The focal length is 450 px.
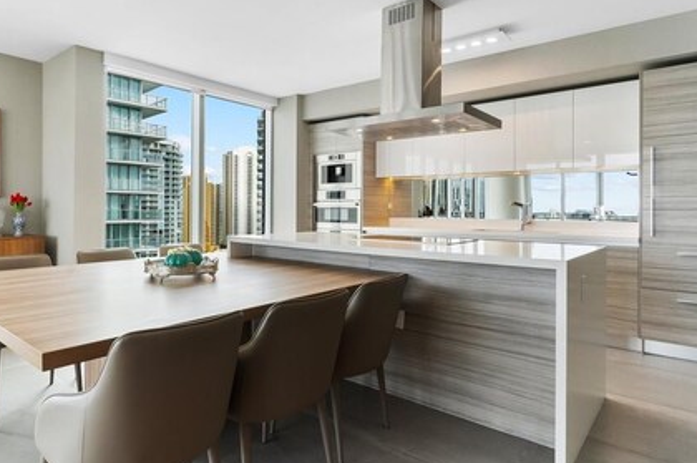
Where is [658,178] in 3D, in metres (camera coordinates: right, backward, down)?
(2.37, -3.76, -0.42)

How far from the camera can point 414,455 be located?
214cm

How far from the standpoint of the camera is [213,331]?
4.07ft

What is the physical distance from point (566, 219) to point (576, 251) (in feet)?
7.55

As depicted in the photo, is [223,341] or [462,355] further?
[462,355]

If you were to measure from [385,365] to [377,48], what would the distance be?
2820 millimetres

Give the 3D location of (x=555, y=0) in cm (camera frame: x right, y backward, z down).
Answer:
(141, -323, -161)

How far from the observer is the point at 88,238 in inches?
156

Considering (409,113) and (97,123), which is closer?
(409,113)

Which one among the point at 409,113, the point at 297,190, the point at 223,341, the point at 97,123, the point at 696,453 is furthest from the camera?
the point at 297,190

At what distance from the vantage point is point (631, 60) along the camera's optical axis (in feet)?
12.2

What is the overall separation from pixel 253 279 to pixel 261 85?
11.8ft

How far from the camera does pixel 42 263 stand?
2739 millimetres

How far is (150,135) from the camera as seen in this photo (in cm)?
461

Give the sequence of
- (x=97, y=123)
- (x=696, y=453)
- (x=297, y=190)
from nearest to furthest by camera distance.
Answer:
(x=696, y=453) < (x=97, y=123) < (x=297, y=190)

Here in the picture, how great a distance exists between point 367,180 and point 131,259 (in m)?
3.14

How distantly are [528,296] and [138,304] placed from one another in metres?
1.78

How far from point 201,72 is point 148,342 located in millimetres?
4211

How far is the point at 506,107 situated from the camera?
4.64 m

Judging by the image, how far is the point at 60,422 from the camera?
1189 mm

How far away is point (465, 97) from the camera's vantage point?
4619 millimetres

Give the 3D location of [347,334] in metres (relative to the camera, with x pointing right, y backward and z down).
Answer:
(-0.02, -2.01, 0.45)

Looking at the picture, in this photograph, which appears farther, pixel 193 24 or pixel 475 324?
pixel 193 24
